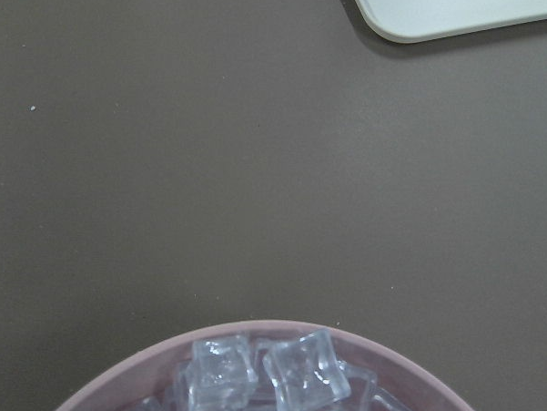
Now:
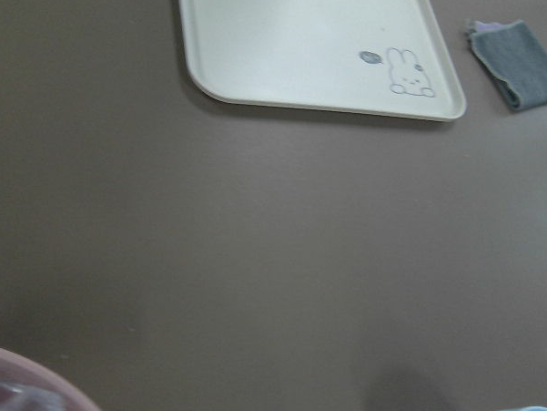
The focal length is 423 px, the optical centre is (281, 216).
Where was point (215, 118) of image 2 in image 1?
[401, 62]
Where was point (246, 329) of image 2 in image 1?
[510, 270]
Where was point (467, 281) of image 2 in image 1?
out of view
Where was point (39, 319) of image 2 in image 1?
[308, 292]
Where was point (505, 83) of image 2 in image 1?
out of view
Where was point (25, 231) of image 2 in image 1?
[267, 211]
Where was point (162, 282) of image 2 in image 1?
[409, 236]
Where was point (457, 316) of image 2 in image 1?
out of view
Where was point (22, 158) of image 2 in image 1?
[241, 143]
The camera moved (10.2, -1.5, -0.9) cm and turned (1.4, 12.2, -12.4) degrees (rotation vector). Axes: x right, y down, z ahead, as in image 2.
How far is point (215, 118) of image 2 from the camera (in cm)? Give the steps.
Same point in image 1: (401, 62)
Lens distortion: small
Without the rotation = (401, 62) rotated by (-1.4, -12.2, 12.4) degrees = (335, 98)
Disparity in x = 335 − 215 = 120 px
Pixels from centre = 335 − 281 = 54 px
Depth = (focal length × move right − pixels from centre × move ahead) / disparity = (423 × 10.2 − 54 × (-0.9)) / 120 = (4314.6 − (-48.6)) / 120 = 4363.2 / 120 = 36.4 cm
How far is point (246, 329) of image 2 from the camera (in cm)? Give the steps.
Same point in image 1: (510, 270)
Lens distortion: small
Without the rotation = (510, 270) rotated by (-1.4, -12.2, 12.4) degrees = (389, 311)
Disparity in x = 389 − 246 = 143 px
Pixels from centre = 389 − 281 = 108 px
Depth = (focal length × move right − pixels from centre × move ahead) / disparity = (423 × 10.2 − 108 × (-0.9)) / 143 = (4314.6 − (-97.2)) / 143 = 4411.8 / 143 = 30.9 cm
